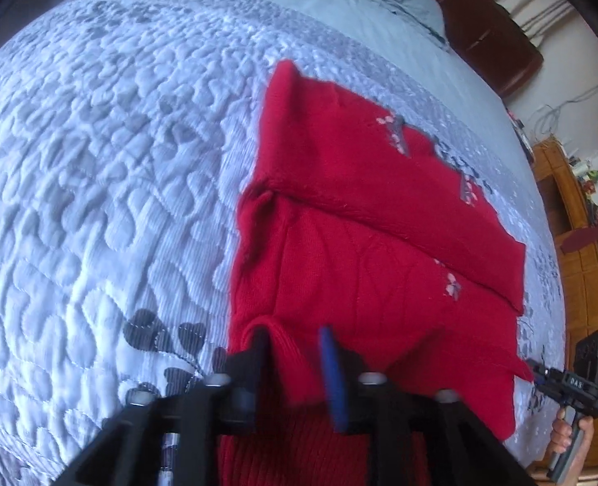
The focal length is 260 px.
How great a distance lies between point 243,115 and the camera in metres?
0.19

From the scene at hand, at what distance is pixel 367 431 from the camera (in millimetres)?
57

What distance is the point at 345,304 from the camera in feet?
0.52

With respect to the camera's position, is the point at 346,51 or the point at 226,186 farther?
the point at 346,51

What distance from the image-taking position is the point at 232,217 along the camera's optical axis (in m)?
0.16

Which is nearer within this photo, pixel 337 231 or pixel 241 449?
pixel 241 449

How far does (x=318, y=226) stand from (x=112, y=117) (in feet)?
0.58

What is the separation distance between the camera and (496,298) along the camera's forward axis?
0.28 meters

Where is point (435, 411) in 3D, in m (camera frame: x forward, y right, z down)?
(0.057, 0.043, 0.050)

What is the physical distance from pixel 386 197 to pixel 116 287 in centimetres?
20.9

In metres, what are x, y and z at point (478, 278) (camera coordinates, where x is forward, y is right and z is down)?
(0.259, 0.226, 0.038)

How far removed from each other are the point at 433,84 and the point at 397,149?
41.9cm

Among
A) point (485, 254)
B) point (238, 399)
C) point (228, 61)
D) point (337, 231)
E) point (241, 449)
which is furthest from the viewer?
point (485, 254)

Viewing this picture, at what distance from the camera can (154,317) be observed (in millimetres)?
110

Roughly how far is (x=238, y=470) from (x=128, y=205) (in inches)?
6.03

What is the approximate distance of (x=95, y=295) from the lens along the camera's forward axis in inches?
3.82

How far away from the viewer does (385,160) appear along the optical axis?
0.779ft

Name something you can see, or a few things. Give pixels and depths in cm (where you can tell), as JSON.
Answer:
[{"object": "dark headboard", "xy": [496, 38]}, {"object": "pale grey quilted bedspread", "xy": [87, 191], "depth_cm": 11.1}, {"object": "wooden cabinet", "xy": [573, 199]}, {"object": "red sweater", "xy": [359, 249], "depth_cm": 18.3}]
